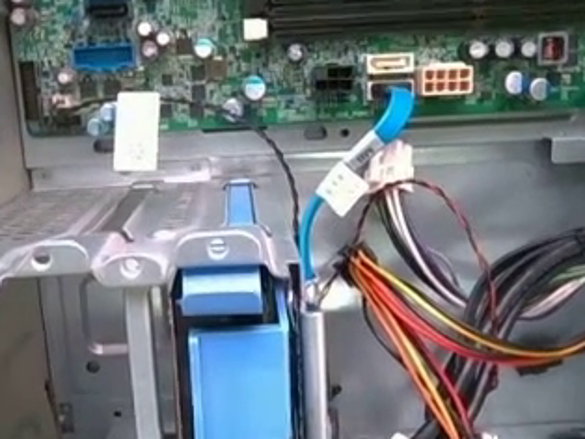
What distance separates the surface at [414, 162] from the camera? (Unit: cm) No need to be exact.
Close to 30cm.
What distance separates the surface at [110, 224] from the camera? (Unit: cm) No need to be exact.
Close to 19cm.
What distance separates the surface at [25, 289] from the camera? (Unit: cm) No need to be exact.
Close to 28cm.
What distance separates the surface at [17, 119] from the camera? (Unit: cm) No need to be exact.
Close to 28cm.
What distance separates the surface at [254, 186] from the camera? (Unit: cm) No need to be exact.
Close to 26cm.
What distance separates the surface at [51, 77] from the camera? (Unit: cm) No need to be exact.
Close to 27cm.
